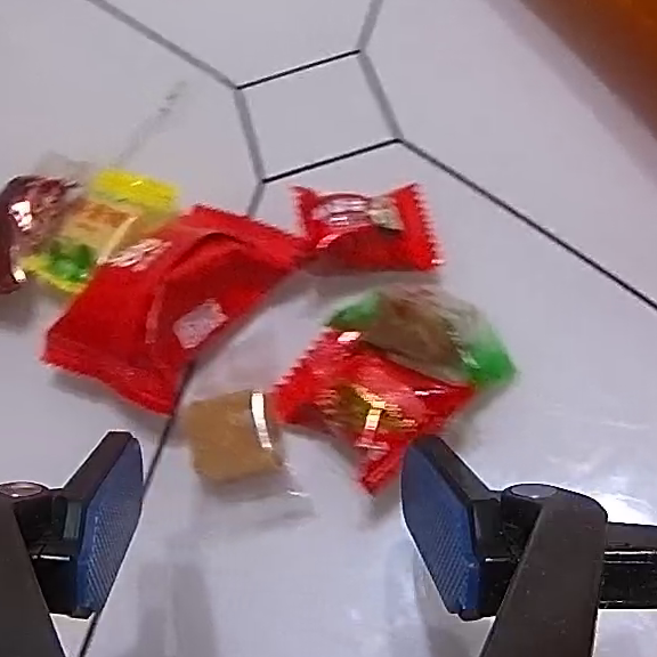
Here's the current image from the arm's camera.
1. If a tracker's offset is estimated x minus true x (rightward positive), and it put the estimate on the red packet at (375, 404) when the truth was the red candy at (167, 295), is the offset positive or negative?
positive
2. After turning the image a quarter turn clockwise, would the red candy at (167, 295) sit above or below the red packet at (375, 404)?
above
